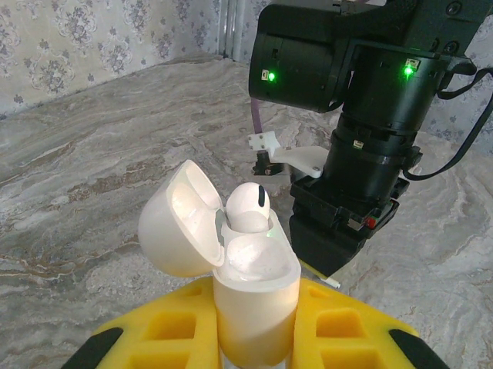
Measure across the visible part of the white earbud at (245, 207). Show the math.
Physical size ≈ 1.4 cm
Opposite edges: (226, 207), (269, 207)
Size in the image = 269 - 226 = 43 px
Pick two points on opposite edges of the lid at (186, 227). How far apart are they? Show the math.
Physical size ≈ 2.1 cm
Opposite edges: (155, 192), (219, 265)
Size in the image = √((219 - 155)² + (265 - 192)²) = 97 px
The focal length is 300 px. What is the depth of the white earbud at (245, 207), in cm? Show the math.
Distance = focal length × physical size / size in the image = 300 × 1.4 / 43 = 9.8 cm
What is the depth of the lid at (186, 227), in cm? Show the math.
Distance = focal length × physical size / size in the image = 300 × 2.1 / 97 = 6.5 cm
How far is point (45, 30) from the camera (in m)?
0.423
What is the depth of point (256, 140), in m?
0.278
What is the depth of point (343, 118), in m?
0.227
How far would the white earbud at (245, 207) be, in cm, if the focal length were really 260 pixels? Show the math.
Distance = focal length × physical size / size in the image = 260 × 1.4 / 43 = 8.5 cm
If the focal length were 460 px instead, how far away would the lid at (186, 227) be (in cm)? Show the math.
Distance = focal length × physical size / size in the image = 460 × 2.1 / 97 = 10.0 cm
